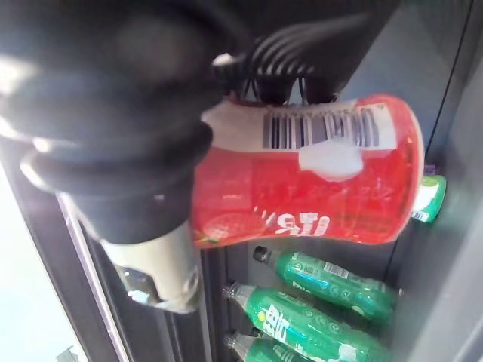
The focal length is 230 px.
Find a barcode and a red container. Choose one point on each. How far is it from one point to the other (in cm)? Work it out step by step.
Barcode: at (329, 129), depth: about 7.5 cm
Red container: at (302, 188), depth: about 7.8 cm
Offset in the image plane: about 2.1 cm
Depth offset = 7.8 - 7.5 = 0.3 cm
Straight-line distance = sqrt(offset in the image plane^2 + depth offset^2) = sqrt(2.1^2 + 0.3^2) = 2.1 cm
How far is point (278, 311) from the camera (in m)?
0.287
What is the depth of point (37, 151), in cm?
4.7
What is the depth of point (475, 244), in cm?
13.4
